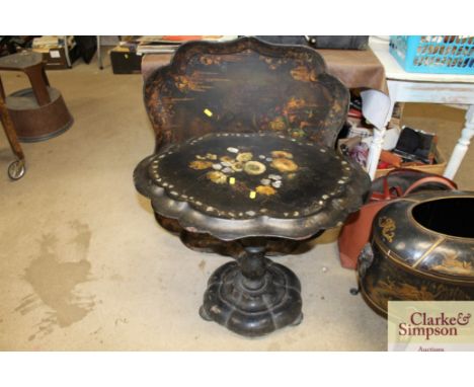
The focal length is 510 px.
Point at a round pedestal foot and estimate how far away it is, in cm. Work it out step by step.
Location: (253, 299)
Edge pixels: (204, 299), (301, 300)
Span in the image = √((301 - 204)² + (300 - 299)²) = 97 px
Actual span ≈ 32.1 cm
Distance = focal length × actual span / span in the image = 510 × 32.1 / 97 = 168.8 cm
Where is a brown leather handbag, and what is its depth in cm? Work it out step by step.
Location: (377, 203)
Edge pixels: (339, 247), (423, 172)
Span in the image = √((423 - 339)² + (247 - 172)²) = 113 px
Actual span ≈ 39.8 cm
Distance = focal length × actual span / span in the image = 510 × 39.8 / 113 = 179.6 cm
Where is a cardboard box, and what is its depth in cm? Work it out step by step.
Location: (422, 168)
Edge pixels: (337, 147), (445, 167)
Span in the image = √((445 - 337)² + (167 - 147)²) = 110 px
Actual span ≈ 44.1 cm
Distance = focal length × actual span / span in the image = 510 × 44.1 / 110 = 204.5 cm
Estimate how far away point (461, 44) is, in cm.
165.9
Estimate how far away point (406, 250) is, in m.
1.465
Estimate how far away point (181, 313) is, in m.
1.725
